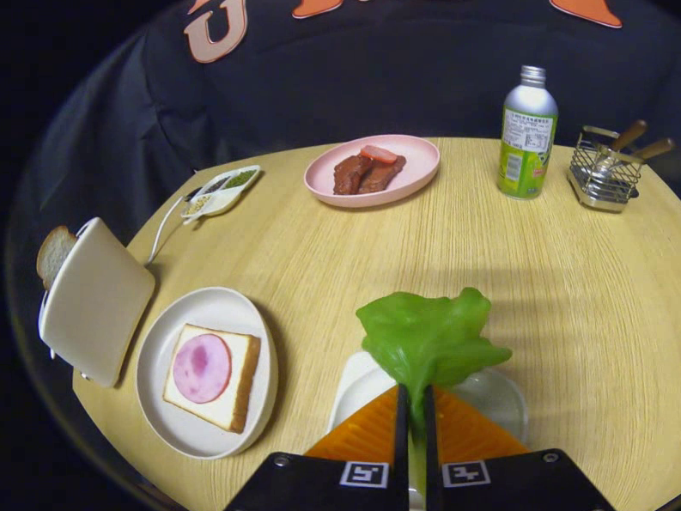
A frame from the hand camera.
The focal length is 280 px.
**Question:** Please determine how far apart pixel x=209, y=201 and the tray @ x=501, y=395 are. In mm, please. Tell me briefly.
**Answer:** Straight-line distance, pixel x=209, y=201 to the tray @ x=501, y=395: 569 mm.

**Question:** Please determine how far apart pixel x=566, y=104 and pixel x=336, y=167 are. In mm, please. Tell me briefly.
**Answer:** Straight-line distance, pixel x=566, y=104 to pixel x=336, y=167: 460 mm.

**Question:** Please determine how far apart pixel x=313, y=282 and pixel x=271, y=374 are. In mm, please. Tell me briefly.
**Answer:** Straight-line distance, pixel x=313, y=282 to pixel x=271, y=374: 124 mm.

